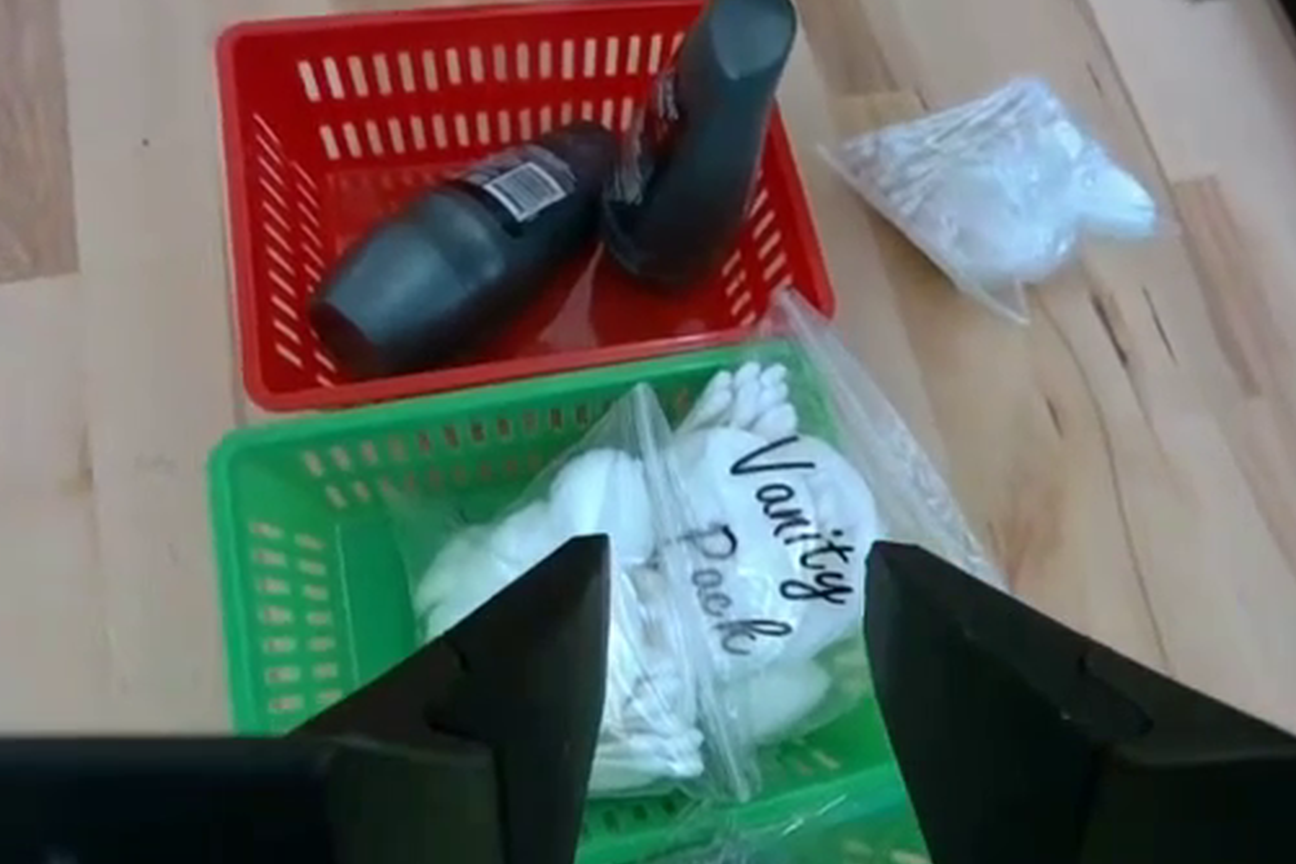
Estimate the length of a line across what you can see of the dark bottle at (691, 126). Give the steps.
Actual size: about 3.2 cm
Edges: (645, 111), (760, 149)
Apparent size = sqrt((760 - 645)^2 + (149 - 111)^2) = 121 px
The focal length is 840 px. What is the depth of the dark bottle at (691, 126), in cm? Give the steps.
Distance = focal length * actual size / apparent size = 840 * 3.2 / 121 = 22.2 cm
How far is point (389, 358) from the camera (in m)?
0.228
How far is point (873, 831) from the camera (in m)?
0.197
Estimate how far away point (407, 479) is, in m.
0.237
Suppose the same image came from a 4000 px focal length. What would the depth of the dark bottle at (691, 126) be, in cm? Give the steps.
Distance = focal length * actual size / apparent size = 4000 * 3.2 / 121 = 105.8 cm
